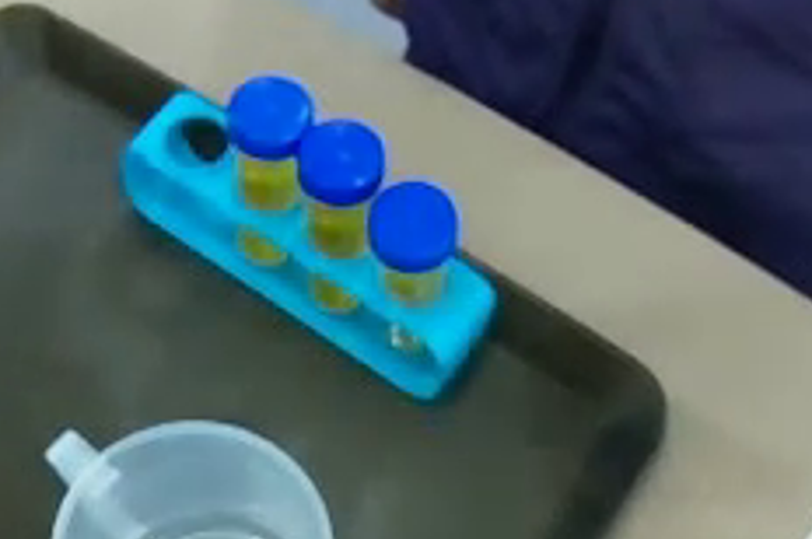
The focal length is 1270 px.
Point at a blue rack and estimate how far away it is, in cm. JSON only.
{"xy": [180, 183], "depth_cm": 53.7}
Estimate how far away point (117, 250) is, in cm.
59.2
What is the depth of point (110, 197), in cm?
60.2
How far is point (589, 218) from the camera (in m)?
0.591
